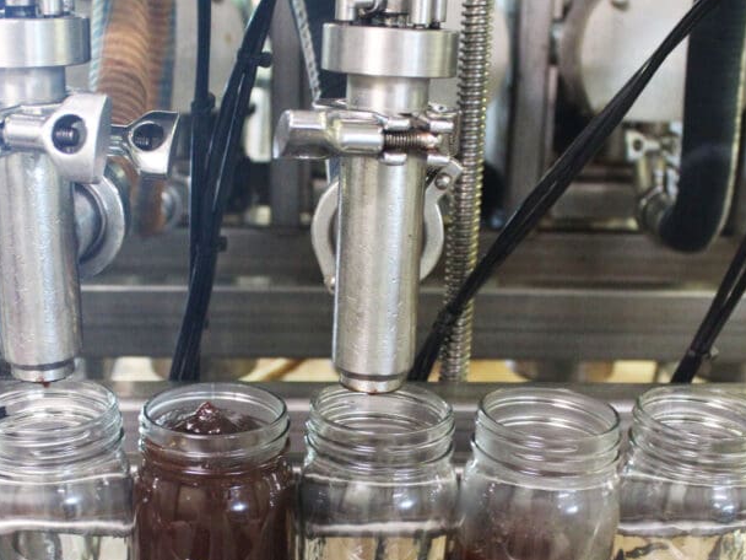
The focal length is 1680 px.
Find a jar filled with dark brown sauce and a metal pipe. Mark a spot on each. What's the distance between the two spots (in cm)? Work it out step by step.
Jar filled with dark brown sauce: pixel (212, 495), depth ≈ 81.5 cm
Metal pipe: pixel (379, 251), depth ≈ 77.8 cm
Difference in the image plane ≈ 14.0 cm
Depth difference = 81.5 - 77.8 = 3.7 cm
Distance = √(difference in the image plane² + depth difference²) = √(14.0² + 3.7²) = 14.5 cm
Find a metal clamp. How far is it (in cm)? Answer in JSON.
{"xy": [65, 133], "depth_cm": 75.8}
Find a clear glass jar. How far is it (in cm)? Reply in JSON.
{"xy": [53, 516], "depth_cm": 85.7}
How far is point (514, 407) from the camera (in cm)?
87.6
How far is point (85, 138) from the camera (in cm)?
75.5
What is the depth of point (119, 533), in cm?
87.3
